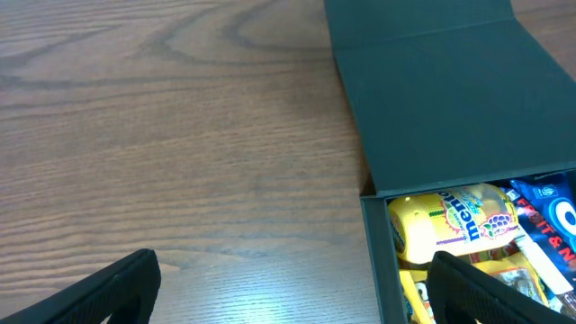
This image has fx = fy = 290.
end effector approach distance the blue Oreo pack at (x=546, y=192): 14.7 centimeters.
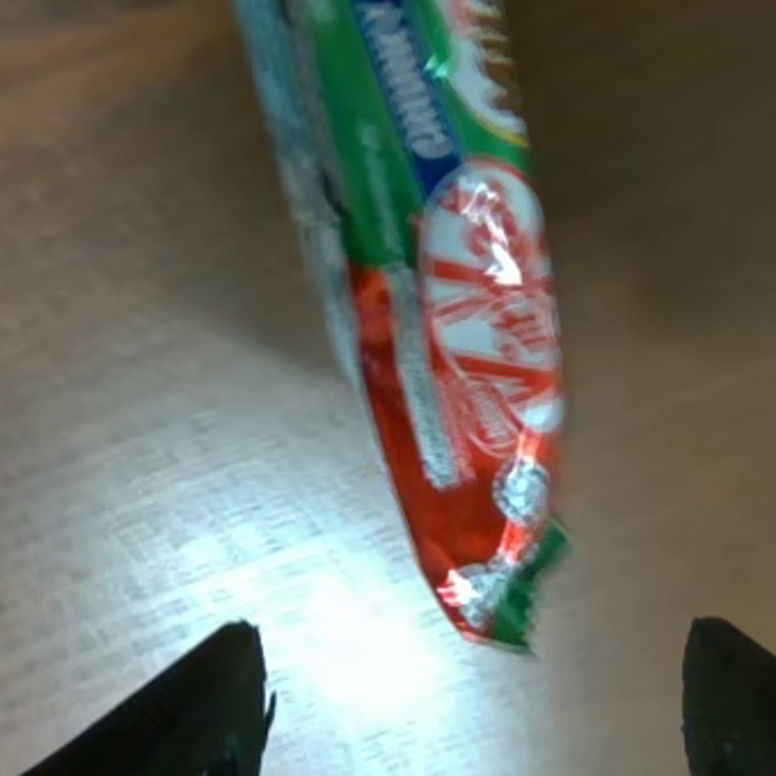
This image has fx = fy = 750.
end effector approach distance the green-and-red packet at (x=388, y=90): 3.1 centimeters.
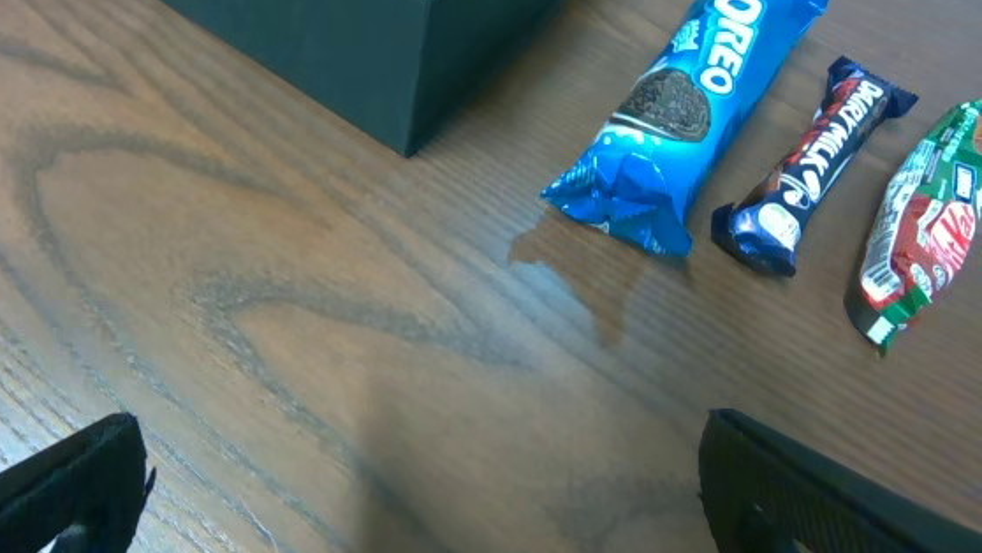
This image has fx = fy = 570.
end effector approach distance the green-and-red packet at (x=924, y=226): 12.9 centimeters.
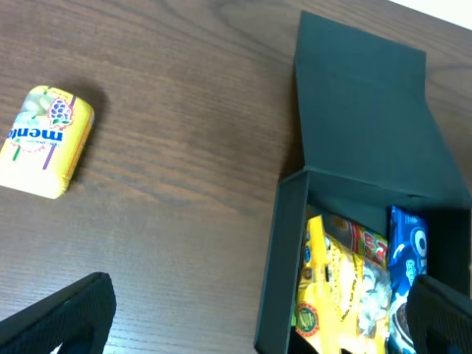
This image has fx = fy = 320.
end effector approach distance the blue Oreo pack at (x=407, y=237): 22.3 centimeters.
